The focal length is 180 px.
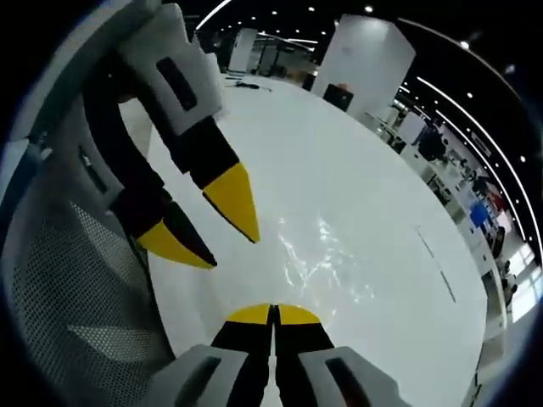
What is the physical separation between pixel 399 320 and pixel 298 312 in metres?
0.259

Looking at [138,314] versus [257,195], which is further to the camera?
[257,195]

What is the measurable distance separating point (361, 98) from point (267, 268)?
2.672 metres

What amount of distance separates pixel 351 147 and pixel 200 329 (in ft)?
2.206

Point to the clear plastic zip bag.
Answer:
(327, 264)

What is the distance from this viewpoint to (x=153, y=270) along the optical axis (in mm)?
166

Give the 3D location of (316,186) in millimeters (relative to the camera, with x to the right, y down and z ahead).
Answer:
(88, -53, 353)

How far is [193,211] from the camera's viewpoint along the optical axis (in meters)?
0.235

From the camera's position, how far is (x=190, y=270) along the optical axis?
0.182 m

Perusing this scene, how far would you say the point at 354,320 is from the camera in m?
0.191

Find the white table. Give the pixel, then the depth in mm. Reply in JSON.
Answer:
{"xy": [365, 186], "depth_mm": 419}

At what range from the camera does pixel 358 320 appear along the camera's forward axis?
0.632ft

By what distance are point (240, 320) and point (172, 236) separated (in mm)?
54

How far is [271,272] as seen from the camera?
0.694ft

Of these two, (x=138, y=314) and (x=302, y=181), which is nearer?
(x=138, y=314)

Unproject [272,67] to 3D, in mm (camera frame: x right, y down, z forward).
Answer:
(-23, -4141, 3834)

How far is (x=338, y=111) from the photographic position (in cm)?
103.6

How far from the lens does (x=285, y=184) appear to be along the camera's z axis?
32.6cm

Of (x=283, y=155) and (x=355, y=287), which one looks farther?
(x=283, y=155)
